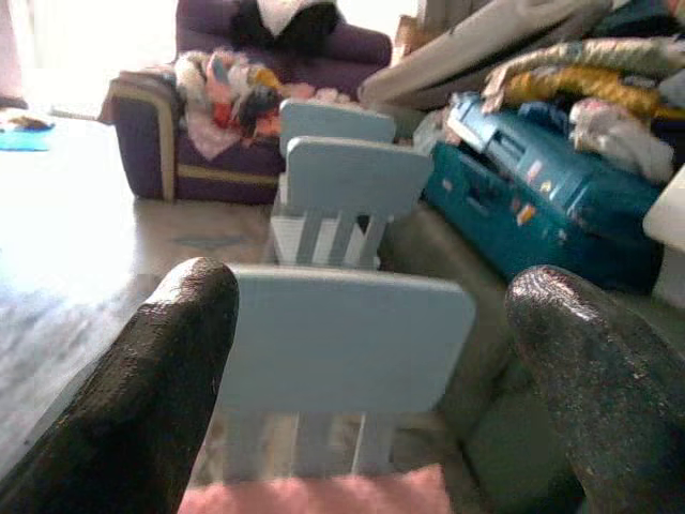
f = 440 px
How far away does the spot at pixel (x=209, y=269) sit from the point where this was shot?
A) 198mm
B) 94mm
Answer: B
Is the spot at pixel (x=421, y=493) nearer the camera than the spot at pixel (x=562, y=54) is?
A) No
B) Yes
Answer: B
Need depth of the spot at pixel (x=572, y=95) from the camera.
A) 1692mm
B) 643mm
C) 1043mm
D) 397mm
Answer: C
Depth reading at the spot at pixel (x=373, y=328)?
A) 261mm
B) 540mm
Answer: B
